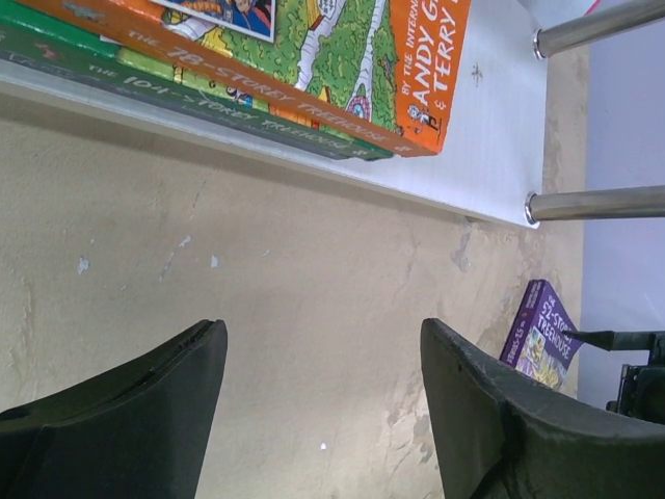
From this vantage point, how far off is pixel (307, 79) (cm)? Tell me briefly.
I'd estimate 14.7 cm.
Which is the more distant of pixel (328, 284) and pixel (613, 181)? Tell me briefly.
I think pixel (613, 181).
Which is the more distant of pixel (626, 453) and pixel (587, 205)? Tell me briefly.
Pixel (587, 205).
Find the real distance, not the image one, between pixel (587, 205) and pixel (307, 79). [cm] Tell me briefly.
My estimate is 31.9 cm.
